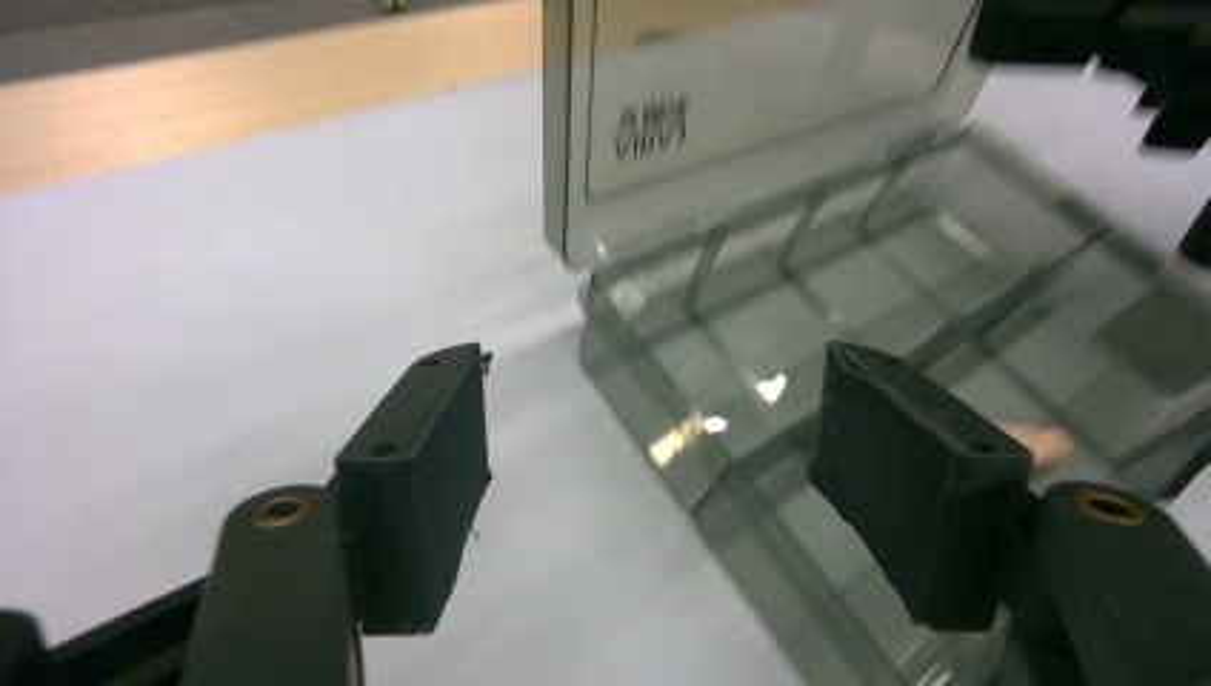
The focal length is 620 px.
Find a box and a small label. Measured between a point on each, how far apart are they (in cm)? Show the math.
Box: at (789, 212), depth ≈ 21.3 cm
Small label: at (649, 135), depth ≈ 17.2 cm
Offset across the image ≈ 5.3 cm
Depth offset = 21.3 - 17.2 = 4.1 cm
Total distance = √(offset across the image² + depth offset²) = √(5.3² + 4.1²) = 6.7 cm
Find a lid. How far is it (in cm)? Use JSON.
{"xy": [718, 98], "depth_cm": 18.0}
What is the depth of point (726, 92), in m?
0.181
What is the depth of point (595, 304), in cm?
16.8
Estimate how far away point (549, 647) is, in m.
0.152
